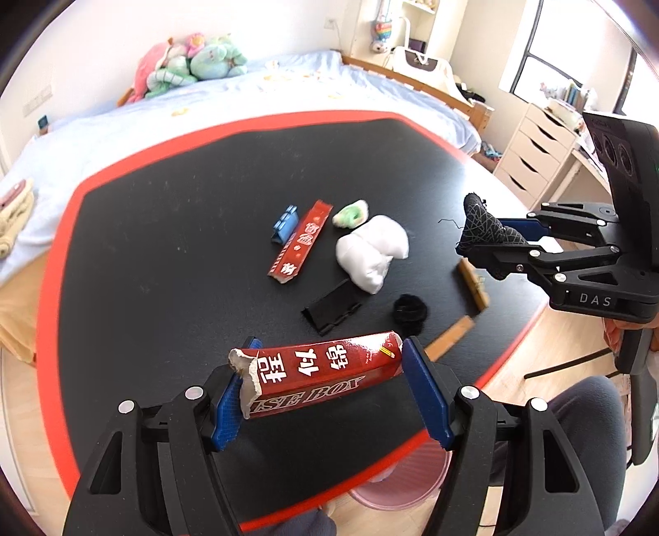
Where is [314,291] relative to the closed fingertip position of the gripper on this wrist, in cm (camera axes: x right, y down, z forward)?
(-1.5, -2.5, 7.2)

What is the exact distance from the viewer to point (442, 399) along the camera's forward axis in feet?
0.238

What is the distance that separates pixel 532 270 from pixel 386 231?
11.7 cm

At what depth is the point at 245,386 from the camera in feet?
0.263

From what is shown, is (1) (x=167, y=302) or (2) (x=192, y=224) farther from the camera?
(2) (x=192, y=224)

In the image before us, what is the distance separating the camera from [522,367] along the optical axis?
68.1cm

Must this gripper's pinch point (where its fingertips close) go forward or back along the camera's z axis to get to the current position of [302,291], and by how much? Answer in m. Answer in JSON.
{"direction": "forward", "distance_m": 0.071}

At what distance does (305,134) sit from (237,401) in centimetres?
39.7

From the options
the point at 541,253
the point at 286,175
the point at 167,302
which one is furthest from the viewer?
the point at 286,175

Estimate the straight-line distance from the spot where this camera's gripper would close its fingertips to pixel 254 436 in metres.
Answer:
0.083

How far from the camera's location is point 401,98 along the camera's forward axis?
2.756 ft

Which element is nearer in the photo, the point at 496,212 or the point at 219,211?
the point at 219,211

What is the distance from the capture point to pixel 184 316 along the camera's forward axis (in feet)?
0.569

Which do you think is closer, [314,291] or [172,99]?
[314,291]

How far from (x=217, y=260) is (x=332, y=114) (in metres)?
0.403

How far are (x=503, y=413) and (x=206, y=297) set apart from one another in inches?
8.01

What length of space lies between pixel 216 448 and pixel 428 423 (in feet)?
0.238

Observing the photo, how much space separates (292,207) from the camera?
9.00 inches

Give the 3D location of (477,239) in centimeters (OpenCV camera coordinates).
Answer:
(9.6, -2.6, 14.7)

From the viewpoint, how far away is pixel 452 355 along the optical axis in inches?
7.28

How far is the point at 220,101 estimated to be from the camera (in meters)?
0.619

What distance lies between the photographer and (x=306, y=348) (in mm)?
95

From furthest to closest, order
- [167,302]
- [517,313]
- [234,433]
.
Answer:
1. [517,313]
2. [167,302]
3. [234,433]

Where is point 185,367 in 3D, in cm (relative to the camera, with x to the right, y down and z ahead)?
(-10.6, 6.3, 15.2)

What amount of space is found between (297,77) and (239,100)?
18.04 inches

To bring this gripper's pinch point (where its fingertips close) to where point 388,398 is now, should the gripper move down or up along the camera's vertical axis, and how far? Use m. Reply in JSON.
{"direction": "down", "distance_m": 0.049}

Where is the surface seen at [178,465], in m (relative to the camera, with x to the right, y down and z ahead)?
(-0.040, 0.048, 0.043)
